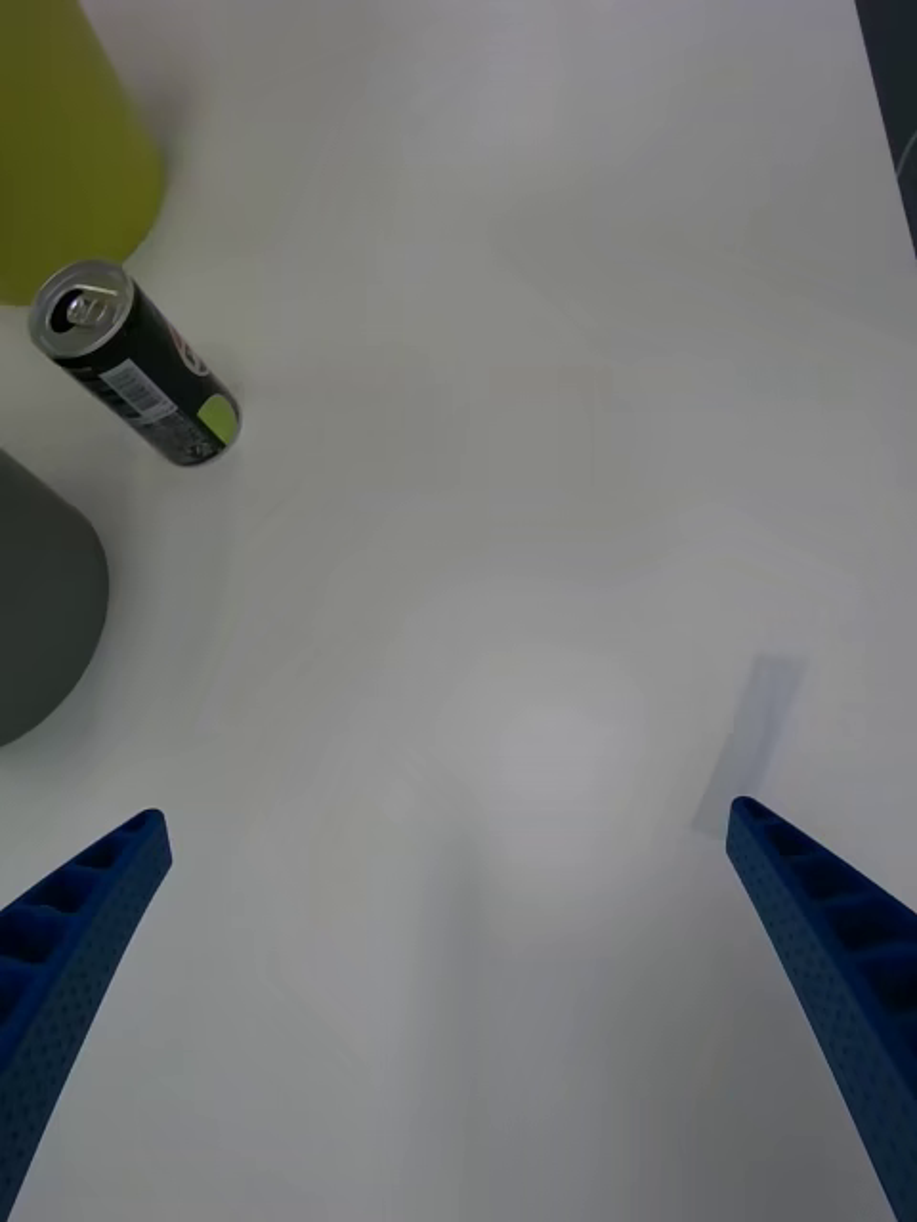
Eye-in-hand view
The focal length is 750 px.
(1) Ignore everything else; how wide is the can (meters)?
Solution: 0.051 m
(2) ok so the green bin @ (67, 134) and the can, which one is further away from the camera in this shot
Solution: the green bin
